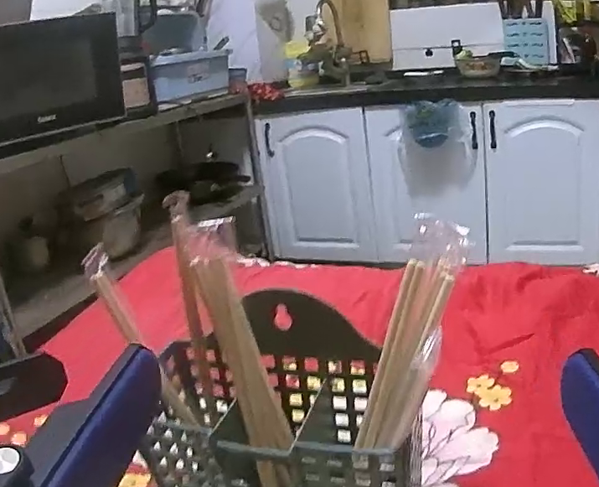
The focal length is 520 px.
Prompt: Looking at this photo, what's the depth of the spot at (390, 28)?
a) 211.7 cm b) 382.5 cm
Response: a

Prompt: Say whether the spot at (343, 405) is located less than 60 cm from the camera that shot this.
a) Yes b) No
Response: a

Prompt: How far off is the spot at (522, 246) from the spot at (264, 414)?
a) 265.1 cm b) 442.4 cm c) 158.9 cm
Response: c

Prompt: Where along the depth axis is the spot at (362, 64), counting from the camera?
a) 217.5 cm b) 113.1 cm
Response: a

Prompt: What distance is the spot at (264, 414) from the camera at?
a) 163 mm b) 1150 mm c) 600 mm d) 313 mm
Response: d

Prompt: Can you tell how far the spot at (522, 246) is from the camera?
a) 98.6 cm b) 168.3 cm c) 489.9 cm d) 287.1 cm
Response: b

